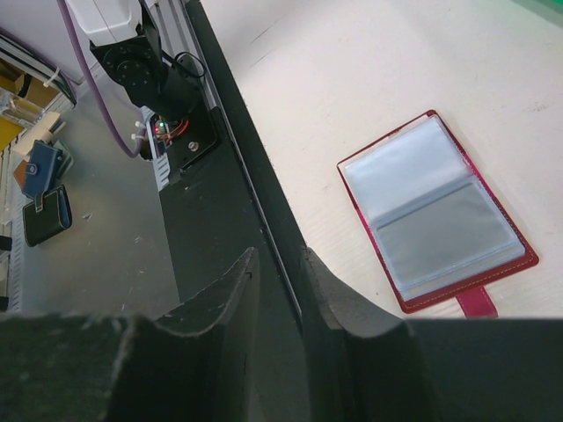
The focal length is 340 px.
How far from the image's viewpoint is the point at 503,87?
293 millimetres

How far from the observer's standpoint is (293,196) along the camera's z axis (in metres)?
0.37

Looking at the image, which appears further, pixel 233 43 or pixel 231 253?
pixel 233 43

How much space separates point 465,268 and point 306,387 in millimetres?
166

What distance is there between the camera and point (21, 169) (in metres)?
0.69

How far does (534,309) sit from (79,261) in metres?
0.56

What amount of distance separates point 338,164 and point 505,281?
0.584ft

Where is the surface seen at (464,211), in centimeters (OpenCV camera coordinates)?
(14.4, -0.3, 26.9)

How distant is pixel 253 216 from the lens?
1.257 feet

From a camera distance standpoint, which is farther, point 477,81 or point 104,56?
point 104,56

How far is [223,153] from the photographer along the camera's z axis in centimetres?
43.7

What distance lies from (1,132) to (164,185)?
2.406 ft

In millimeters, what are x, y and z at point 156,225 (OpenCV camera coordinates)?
(-169, 13, 459)

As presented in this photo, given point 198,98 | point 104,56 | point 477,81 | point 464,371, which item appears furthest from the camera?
point 198,98

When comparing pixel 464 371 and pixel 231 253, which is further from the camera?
pixel 231 253

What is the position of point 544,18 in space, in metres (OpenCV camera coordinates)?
(0.226, -0.170, 0.293)

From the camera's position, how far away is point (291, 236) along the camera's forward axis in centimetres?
35.6

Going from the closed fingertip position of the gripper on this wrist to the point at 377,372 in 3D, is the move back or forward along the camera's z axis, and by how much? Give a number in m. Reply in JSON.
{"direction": "back", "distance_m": 0.103}

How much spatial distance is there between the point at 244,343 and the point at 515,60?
13.23 inches

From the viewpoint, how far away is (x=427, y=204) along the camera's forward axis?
0.28 m

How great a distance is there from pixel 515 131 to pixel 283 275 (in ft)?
0.79

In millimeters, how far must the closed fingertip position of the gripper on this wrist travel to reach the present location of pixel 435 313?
179

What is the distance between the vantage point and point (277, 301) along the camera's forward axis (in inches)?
13.27

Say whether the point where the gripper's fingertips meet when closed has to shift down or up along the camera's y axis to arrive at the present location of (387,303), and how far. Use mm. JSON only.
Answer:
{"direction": "down", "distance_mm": 57}

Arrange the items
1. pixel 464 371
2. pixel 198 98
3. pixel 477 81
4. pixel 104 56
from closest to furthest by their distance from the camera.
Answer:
pixel 464 371, pixel 477 81, pixel 104 56, pixel 198 98

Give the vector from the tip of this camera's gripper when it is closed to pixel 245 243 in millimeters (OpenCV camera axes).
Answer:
(-39, 13, 227)

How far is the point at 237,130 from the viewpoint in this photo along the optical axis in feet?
1.46
